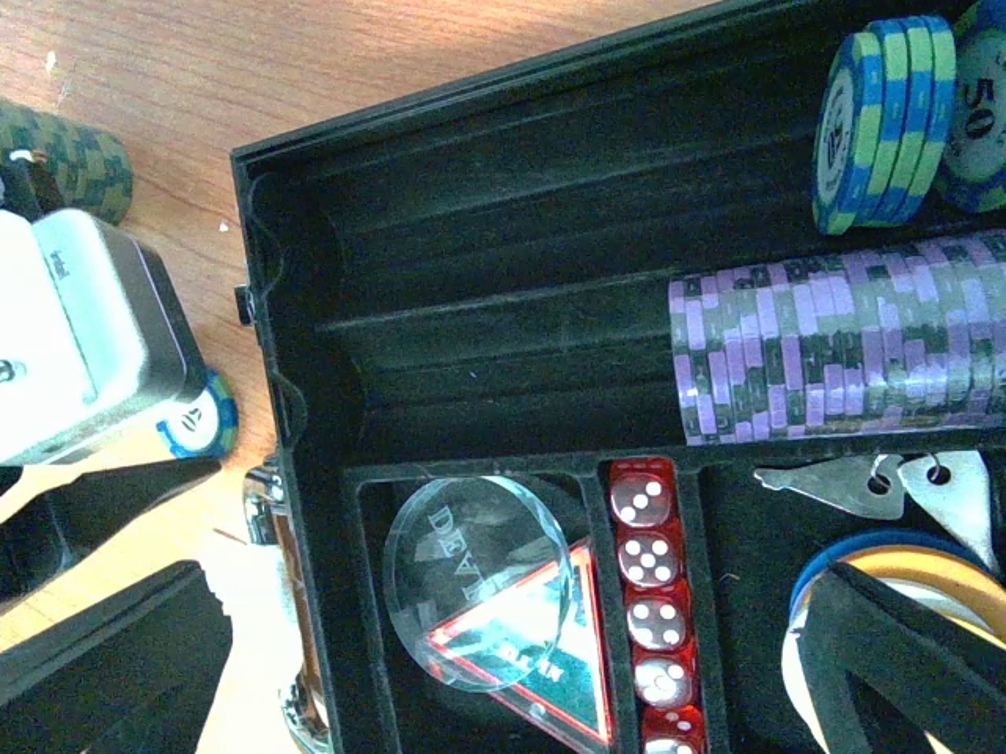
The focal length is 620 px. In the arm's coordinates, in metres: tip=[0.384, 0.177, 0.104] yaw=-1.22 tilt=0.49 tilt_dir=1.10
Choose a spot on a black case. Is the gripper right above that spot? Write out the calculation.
Black case: at (469, 244)
Going straight down, the gripper lands at: (601, 485)
Error right in the image ≈ -0.044 m
Error up in the image ≈ 0.063 m
Image right, in the arm's axes = (cos(yaw), sin(yaw)) = (cos(-1.22), sin(-1.22)) = (0.344, -0.939)
Image up, in the arm's axes = (-sin(yaw), cos(yaw)) = (0.939, 0.344)
Move = error right × image right + error up × image up = -0.044 × (0.344, -0.939) + 0.063 × (0.939, 0.344) = (0.044, 0.063) m
Goal = tip + move = (0.384, 0.177) + (0.044, 0.063) = (0.428, 0.240) m
Distance to move = √(0.044² + 0.063²) = 0.077 m
Lined up (within 0.02 m)? 0.077 ≥ 0.02, so no
